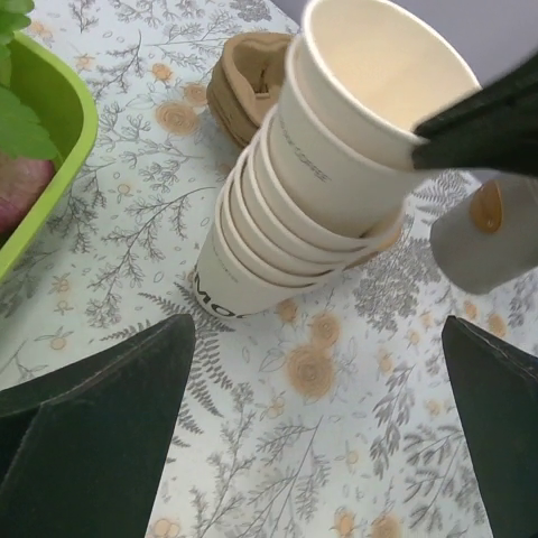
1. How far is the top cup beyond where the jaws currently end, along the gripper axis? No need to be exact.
0.14 meters
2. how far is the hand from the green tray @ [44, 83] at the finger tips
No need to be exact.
0.28 meters
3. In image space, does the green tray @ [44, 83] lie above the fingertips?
yes
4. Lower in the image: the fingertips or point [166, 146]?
the fingertips
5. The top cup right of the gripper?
yes
